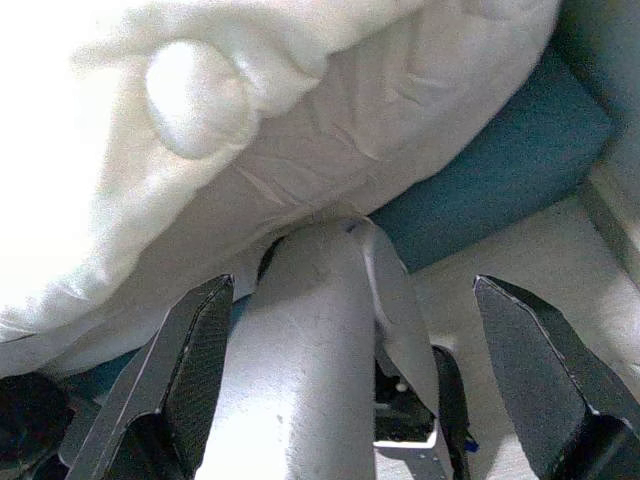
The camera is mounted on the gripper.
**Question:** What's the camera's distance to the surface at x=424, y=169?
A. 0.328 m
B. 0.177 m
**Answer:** A. 0.328 m

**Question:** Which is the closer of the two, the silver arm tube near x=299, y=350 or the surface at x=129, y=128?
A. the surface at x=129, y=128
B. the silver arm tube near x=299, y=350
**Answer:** A. the surface at x=129, y=128

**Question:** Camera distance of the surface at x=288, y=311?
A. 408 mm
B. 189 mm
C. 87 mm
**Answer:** B. 189 mm

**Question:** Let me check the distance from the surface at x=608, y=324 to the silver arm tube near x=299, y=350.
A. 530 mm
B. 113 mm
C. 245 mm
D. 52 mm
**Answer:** A. 530 mm

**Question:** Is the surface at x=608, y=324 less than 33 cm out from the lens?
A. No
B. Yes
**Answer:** A. No

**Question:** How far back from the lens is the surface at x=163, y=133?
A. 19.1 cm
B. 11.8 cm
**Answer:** B. 11.8 cm

